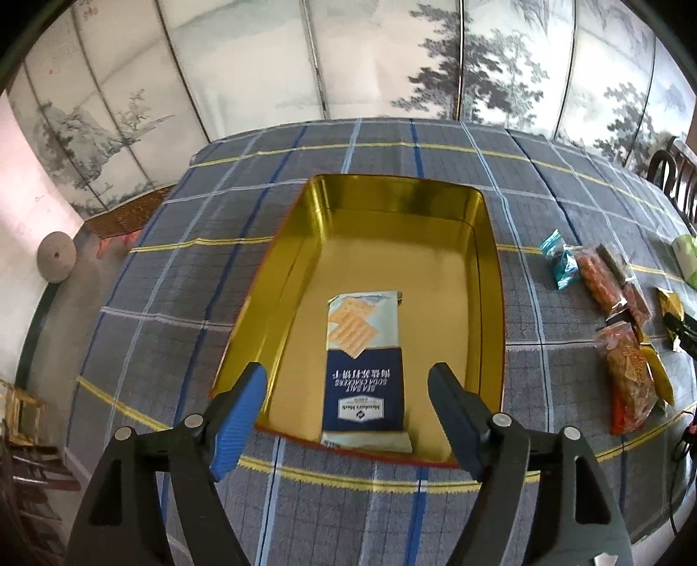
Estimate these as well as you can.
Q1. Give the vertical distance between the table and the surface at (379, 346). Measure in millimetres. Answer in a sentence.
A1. It's 19 mm up.

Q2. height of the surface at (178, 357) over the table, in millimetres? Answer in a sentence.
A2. Its height is 0 mm.

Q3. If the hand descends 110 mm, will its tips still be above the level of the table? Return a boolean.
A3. False

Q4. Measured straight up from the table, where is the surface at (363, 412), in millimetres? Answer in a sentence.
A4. It's 20 mm up.

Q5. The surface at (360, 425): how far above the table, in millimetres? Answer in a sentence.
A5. Its height is 20 mm.

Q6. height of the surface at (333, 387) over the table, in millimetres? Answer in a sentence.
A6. It's 19 mm up.

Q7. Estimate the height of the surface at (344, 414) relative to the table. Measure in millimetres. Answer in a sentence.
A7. It's 20 mm up.

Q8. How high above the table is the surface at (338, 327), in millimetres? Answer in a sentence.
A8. Its height is 18 mm.

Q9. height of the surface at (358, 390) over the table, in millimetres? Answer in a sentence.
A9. It's 20 mm up.

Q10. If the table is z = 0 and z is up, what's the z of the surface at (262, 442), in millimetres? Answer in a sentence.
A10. It's 0 mm up.

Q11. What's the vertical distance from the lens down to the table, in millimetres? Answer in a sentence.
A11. The camera is at 197 mm.

